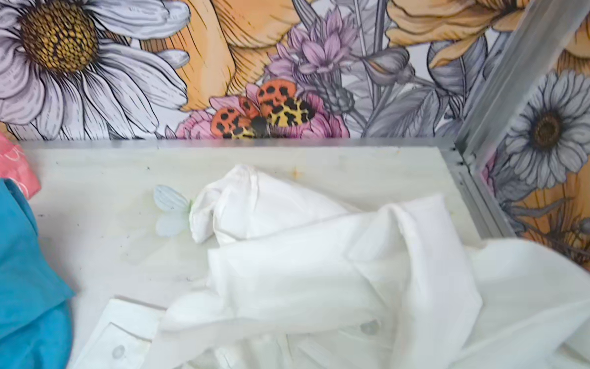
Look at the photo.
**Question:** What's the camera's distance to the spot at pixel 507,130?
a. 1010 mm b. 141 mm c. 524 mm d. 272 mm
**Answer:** c

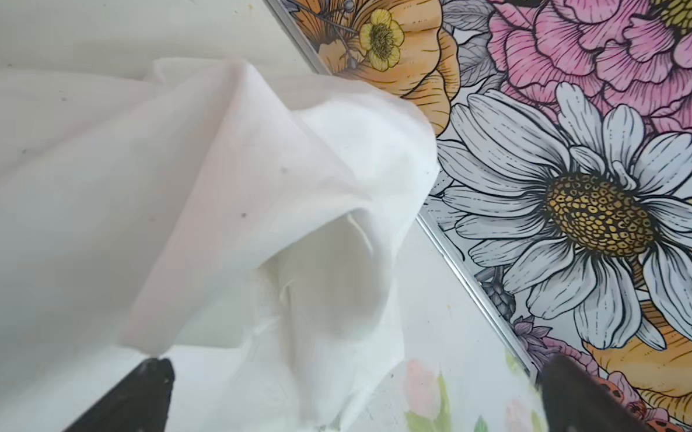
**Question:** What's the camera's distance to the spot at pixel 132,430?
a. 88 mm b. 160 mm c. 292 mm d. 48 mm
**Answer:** a

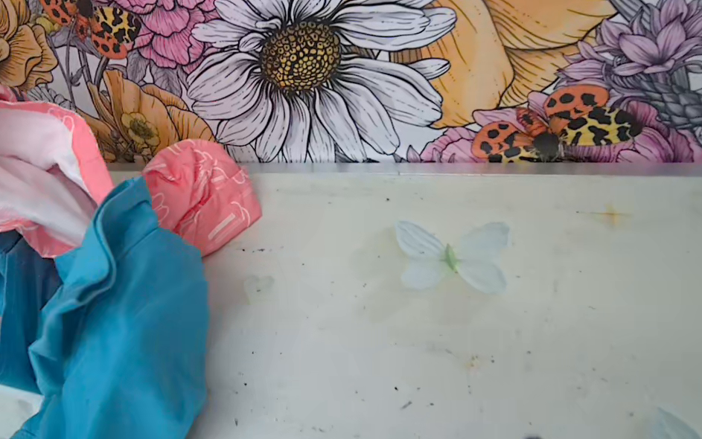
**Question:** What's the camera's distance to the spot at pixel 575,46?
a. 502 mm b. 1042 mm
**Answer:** a

